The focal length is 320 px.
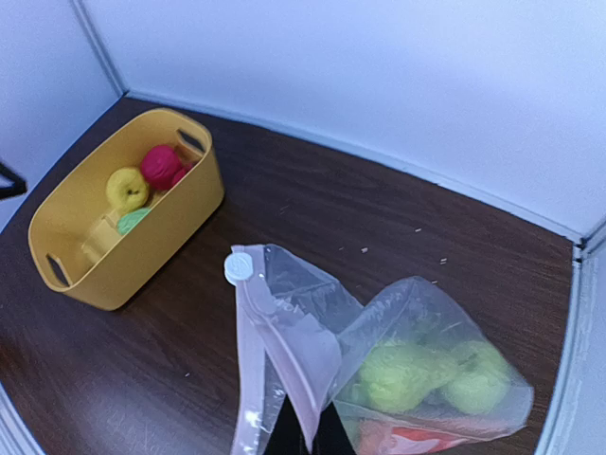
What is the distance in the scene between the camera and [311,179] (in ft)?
1.69

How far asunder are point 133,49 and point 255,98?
1.229 feet

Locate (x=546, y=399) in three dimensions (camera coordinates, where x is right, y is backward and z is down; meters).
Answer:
(0.311, -0.294, 0.226)

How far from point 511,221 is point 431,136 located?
0.19m

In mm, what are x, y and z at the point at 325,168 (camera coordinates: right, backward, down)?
(29, -528, -95)

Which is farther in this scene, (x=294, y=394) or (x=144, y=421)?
(x=144, y=421)

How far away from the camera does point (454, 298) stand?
388mm

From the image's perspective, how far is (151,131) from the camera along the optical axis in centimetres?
50.1

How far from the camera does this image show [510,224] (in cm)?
43.7

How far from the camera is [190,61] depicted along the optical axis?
57.7 centimetres

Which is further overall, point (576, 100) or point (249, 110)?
point (249, 110)

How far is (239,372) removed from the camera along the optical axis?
1.200 ft

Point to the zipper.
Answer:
(277, 353)

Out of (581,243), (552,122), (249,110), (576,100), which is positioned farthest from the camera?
(249,110)

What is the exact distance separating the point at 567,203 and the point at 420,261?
0.908ft

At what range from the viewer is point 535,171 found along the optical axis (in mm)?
397

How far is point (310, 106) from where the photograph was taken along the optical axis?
1.768 feet
